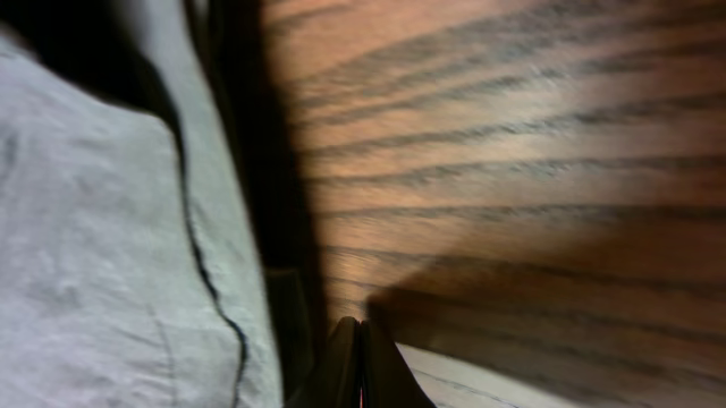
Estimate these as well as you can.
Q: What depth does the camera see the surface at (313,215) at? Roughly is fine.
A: 10 cm
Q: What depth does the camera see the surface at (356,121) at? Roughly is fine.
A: 8 cm
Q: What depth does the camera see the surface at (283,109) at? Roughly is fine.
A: 9 cm
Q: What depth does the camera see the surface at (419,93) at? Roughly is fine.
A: 7 cm
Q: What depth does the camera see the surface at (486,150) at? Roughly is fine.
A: 7 cm
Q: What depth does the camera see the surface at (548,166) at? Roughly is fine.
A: 7 cm
